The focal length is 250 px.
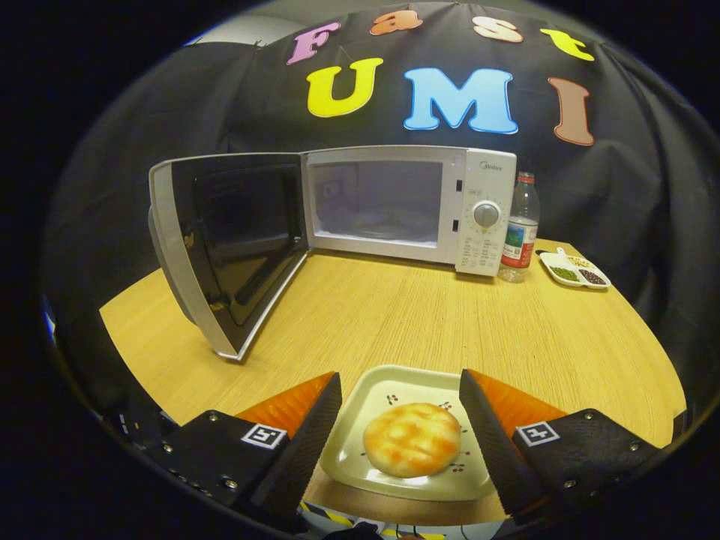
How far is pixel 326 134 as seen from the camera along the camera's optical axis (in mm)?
756

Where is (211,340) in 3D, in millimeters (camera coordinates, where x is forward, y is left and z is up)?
(239, 178, -89)

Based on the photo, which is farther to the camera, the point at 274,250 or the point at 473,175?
the point at 274,250

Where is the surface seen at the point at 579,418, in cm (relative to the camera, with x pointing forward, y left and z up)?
(4.6, -7.9, -6.5)

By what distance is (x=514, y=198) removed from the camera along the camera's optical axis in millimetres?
328

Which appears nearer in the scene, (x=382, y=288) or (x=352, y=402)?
(x=352, y=402)

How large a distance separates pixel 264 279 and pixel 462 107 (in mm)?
731

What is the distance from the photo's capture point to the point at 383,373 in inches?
8.92

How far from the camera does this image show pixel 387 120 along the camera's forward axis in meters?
0.650

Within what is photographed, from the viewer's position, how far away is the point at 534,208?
0.319 m

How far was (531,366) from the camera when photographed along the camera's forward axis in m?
0.214

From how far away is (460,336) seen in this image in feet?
0.930

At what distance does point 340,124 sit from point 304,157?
45.5 centimetres

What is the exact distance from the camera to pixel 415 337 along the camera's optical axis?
29.4 cm

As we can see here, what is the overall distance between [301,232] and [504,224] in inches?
14.57

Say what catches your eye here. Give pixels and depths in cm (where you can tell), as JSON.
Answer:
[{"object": "microwave", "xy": [406, 207], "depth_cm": 41.3}, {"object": "table", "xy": [439, 315], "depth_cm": 32.6}, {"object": "round bun", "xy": [413, 437]}, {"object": "square plate", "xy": [372, 409], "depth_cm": 19.9}]

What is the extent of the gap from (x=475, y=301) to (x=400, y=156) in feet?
0.951

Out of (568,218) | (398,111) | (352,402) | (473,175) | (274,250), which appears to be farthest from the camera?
(398,111)
